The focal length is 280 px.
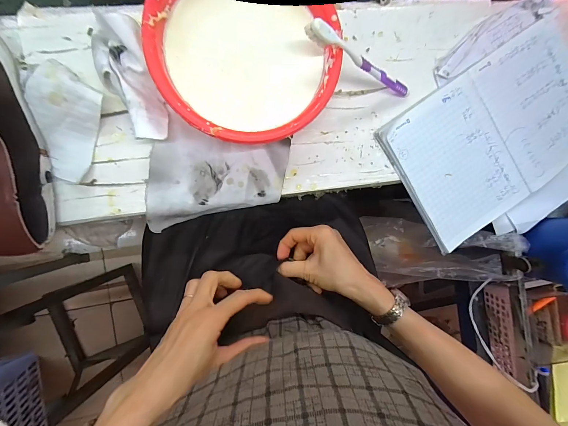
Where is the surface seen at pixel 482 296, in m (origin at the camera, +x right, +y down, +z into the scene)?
(0.380, 0.159, 0.533)

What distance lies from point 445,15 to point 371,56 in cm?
12.5

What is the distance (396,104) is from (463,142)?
110 mm

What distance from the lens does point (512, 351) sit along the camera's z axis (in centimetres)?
46.5

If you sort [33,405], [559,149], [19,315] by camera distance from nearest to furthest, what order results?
[33,405], [559,149], [19,315]

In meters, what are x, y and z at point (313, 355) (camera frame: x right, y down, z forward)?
(0.022, 0.107, 0.209)

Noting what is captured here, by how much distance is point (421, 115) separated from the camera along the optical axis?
0.374 metres

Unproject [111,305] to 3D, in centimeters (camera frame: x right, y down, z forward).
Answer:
(-64.9, 34.7, 104.7)

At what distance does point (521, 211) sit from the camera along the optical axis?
41.6 cm

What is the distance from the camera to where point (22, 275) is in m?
0.748

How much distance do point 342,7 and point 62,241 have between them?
115.5 centimetres

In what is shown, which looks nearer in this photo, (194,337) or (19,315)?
(194,337)

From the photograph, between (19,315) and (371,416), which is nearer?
(371,416)

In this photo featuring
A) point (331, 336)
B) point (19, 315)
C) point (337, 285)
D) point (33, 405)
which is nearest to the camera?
point (331, 336)

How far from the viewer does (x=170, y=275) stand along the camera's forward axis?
1.345 ft

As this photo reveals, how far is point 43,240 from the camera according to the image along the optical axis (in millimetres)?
303

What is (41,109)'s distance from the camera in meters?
0.291

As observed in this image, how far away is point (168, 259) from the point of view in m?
0.412

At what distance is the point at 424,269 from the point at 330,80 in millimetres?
404

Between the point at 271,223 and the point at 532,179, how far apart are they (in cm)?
39.2

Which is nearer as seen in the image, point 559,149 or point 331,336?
point 331,336

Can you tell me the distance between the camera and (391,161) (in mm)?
381

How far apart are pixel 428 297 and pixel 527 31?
852 mm
